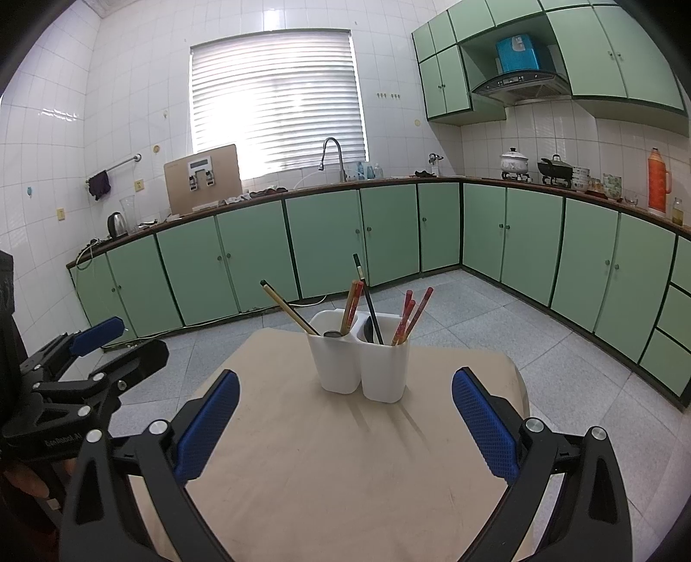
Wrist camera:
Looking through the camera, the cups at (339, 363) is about 0.38 metres away.
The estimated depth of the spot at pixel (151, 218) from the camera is 1.69 metres.
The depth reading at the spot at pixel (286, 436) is 0.35 metres.
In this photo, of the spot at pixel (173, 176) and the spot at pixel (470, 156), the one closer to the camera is the spot at pixel (173, 176).
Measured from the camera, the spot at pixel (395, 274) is 1.94 metres away.
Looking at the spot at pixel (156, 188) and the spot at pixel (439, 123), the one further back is the spot at pixel (439, 123).
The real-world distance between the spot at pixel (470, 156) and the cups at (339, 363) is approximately 2.75 metres.
